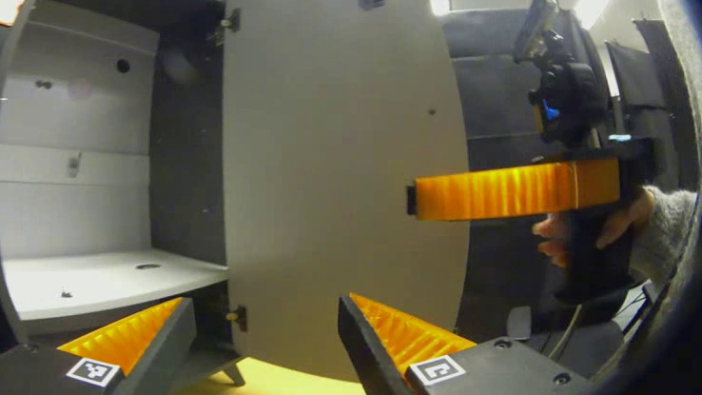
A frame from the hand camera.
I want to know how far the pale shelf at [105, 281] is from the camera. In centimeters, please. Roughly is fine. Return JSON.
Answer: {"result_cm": 32}
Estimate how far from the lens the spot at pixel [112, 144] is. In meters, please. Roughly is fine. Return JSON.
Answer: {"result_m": 0.47}
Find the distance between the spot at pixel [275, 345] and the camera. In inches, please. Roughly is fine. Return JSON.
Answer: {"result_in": 18}
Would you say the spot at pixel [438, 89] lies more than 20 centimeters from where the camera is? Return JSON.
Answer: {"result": true}
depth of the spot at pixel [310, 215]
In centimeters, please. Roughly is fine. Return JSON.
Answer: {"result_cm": 41}
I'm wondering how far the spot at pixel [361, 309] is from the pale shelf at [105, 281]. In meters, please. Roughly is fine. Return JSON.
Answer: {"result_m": 0.40}
